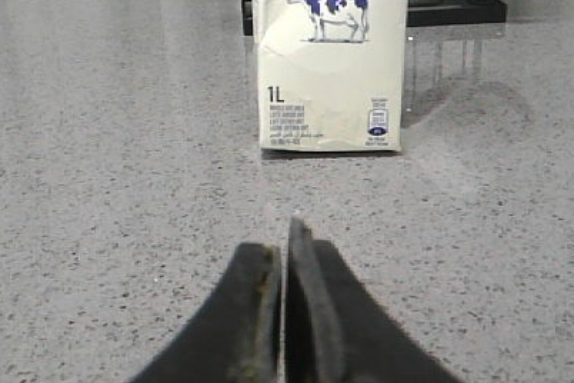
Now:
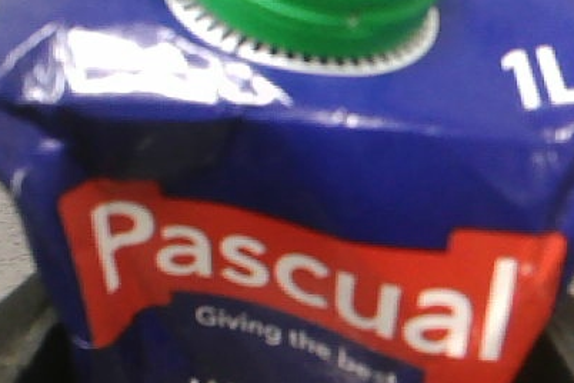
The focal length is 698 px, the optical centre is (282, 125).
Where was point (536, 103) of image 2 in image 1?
out of view
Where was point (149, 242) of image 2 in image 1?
out of view
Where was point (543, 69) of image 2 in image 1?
out of view
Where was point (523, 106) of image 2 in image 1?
out of view
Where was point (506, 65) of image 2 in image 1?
out of view
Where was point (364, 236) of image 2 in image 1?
out of view
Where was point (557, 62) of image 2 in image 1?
out of view
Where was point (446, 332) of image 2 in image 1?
out of view
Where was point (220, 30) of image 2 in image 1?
out of view
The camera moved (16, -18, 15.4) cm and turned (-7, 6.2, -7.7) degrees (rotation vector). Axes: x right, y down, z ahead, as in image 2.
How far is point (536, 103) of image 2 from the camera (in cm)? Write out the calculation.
Match in image 1: out of view, so can't triangulate
Depth by eye ≈ 6.1 cm
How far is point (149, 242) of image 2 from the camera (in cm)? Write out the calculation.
Match in image 1: out of view, so can't triangulate
Depth by eye ≈ 6.9 cm
